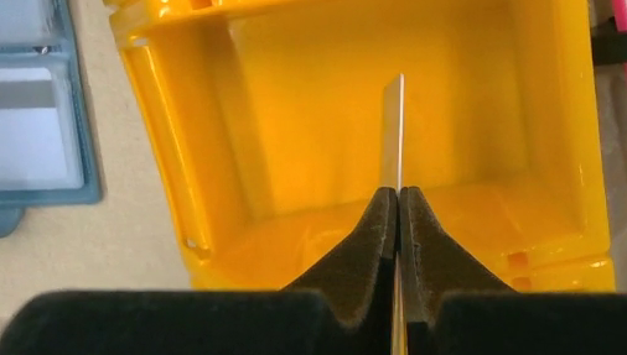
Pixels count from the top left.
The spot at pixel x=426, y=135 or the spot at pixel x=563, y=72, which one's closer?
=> The spot at pixel x=563, y=72.
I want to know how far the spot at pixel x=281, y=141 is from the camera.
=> Approximately 26.8cm.
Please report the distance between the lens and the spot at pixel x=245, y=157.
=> Approximately 27.3cm.
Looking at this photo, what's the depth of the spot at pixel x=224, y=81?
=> Approximately 26.3cm.
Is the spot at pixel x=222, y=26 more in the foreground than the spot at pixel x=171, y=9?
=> No.
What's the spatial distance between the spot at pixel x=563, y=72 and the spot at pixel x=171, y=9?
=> Approximately 13.0cm.
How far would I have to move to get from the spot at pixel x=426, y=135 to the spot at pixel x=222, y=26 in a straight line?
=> Approximately 10.8cm.
